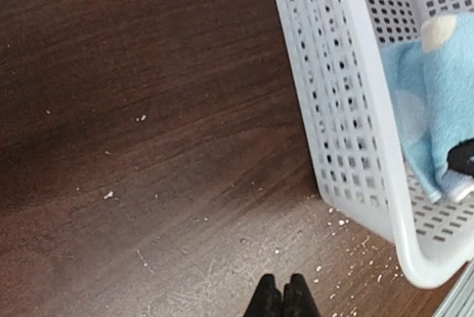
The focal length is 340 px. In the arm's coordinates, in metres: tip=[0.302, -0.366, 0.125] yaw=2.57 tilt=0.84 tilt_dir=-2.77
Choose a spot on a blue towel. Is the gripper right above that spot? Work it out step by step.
Blue towel: pixel (453, 93)
Where the gripper would land: (174, 235)
Offset right in the image ≈ 0.136 m
Offset up in the image ≈ 0.085 m
Image right, in the arm's axes = (cos(yaw), sin(yaw)) = (cos(2.57), sin(2.57)) = (-0.841, 0.541)
Image up, in the arm's axes = (-sin(yaw), cos(yaw)) = (-0.541, -0.841)
Move = offset right * image right + offset up * image up = 0.136 * (-0.841, 0.541) + 0.085 * (-0.541, -0.841) = (-0.160, 0.002) m
Goal = tip + move = (0.302, -0.366) + (-0.160, 0.002) = (0.142, -0.364) m
Distance to move = sqrt((-0.160)^2 + 0.002^2) = 0.160 m
Lined up (within 0.02 m)? 0.160 >= 0.02, so no
